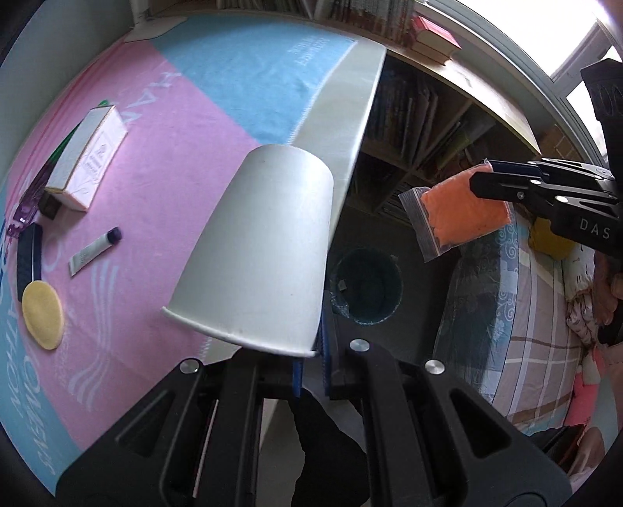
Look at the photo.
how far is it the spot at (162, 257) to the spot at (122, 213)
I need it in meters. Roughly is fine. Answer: 0.07 meters
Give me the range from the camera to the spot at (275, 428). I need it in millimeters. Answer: 716 millimeters
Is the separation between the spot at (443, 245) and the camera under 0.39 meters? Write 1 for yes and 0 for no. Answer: 1
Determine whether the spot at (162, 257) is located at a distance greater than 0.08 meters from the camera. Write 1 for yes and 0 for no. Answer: 1
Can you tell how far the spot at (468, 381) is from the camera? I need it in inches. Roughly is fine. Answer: 21 inches
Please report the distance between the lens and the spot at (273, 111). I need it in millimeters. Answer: 236 millimeters
